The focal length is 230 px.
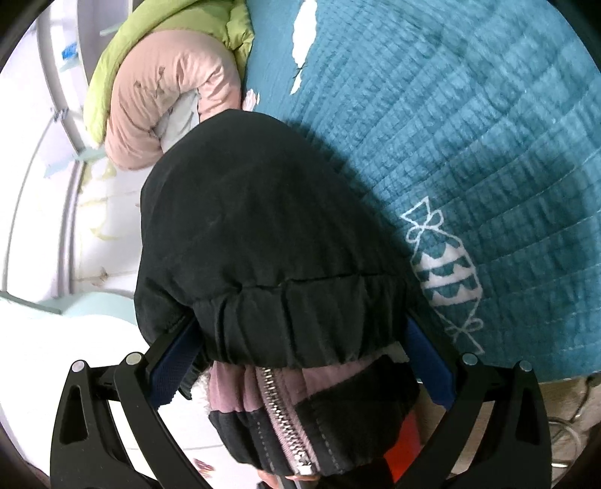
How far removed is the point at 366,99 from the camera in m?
0.14

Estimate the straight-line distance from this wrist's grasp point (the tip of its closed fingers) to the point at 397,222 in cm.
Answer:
7.7

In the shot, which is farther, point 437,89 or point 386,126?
point 386,126

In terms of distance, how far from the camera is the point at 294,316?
9.3 cm

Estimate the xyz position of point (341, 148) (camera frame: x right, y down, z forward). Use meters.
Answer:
(0.033, -0.079, 0.177)

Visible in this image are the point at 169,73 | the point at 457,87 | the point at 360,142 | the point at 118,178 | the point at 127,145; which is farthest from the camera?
the point at 118,178

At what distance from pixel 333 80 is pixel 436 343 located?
0.20 meters

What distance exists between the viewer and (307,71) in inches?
7.65

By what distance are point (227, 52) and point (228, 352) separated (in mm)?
552

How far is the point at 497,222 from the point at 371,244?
0.06 meters

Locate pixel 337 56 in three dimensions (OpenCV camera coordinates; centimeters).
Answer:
(3.1, -16.0, 14.8)

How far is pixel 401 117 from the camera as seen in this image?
0.12m

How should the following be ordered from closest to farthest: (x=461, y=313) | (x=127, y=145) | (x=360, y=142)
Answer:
1. (x=461, y=313)
2. (x=360, y=142)
3. (x=127, y=145)

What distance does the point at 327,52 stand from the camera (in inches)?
6.15

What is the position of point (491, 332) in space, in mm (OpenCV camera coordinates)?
(94, 43, 80)

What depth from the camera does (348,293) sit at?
0.10m

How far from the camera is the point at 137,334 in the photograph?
690 millimetres

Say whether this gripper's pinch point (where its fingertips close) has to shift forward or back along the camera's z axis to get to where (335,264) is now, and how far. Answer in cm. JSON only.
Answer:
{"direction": "back", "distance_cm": 2.6}

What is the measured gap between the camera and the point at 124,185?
0.88 metres

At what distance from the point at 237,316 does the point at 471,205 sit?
0.384ft

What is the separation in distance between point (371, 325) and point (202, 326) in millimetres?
77

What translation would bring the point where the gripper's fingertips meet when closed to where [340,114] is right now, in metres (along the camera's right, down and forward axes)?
(0.031, -0.144, 0.039)

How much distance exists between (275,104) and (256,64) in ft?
0.50

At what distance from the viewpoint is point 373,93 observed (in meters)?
0.13

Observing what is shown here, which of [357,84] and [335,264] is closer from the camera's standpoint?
[335,264]

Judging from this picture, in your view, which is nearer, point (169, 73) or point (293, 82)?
point (293, 82)

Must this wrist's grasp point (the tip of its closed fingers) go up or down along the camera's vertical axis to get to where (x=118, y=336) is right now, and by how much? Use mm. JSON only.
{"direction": "down", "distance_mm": 330}
